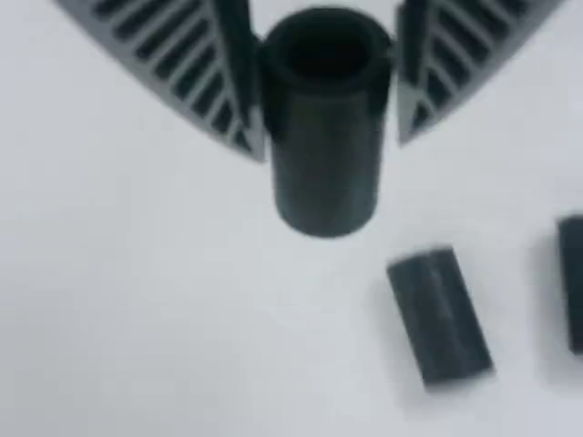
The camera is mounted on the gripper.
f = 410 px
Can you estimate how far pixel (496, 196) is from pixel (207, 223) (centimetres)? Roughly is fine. Approx. 16 cm
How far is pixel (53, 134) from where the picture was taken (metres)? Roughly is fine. Approx. 0.21 m
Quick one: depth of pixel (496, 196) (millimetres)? Approx. 230 mm
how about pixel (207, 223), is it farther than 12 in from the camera No
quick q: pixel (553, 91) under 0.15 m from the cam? No
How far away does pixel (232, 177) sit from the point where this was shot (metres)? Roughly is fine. Approx. 0.22 m
